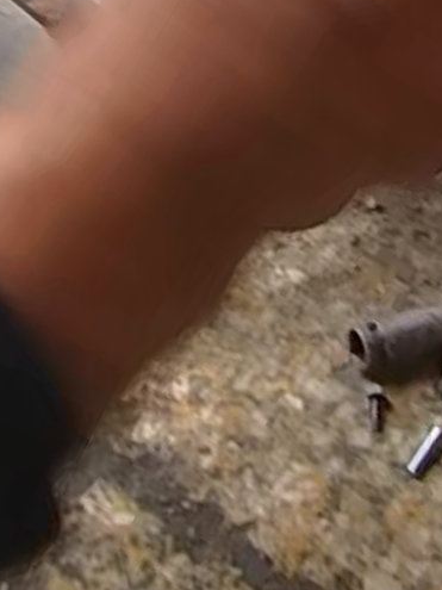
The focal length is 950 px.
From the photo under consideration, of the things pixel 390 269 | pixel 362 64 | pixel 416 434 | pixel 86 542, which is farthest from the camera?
pixel 390 269

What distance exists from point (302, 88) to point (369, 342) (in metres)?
0.318

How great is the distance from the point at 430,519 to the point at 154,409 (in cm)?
12.8

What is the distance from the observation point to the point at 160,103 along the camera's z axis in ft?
0.418

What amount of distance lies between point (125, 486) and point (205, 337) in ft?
0.280

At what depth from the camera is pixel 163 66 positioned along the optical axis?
0.128m

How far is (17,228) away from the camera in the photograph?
12.6 cm

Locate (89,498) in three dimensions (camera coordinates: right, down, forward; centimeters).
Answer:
(-5.4, 8.4, 40.0)

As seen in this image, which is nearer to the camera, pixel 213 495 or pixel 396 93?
pixel 396 93

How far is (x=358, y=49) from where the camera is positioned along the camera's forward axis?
0.409 ft

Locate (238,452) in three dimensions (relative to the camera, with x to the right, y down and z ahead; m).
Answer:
(0.008, 0.068, 0.418)

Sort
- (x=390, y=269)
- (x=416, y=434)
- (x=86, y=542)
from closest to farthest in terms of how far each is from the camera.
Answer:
1. (x=86, y=542)
2. (x=416, y=434)
3. (x=390, y=269)

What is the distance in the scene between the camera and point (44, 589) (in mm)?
375

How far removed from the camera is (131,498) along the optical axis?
401 millimetres

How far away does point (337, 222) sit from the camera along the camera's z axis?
0.512m

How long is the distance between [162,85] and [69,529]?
295mm

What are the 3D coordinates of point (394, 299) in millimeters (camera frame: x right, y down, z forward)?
(88, 2, 478)

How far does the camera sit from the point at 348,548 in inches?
15.40

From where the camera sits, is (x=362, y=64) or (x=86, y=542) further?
(x=86, y=542)

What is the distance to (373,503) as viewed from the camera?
1.328ft

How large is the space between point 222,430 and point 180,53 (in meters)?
0.311

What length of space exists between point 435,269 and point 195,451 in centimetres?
16.4
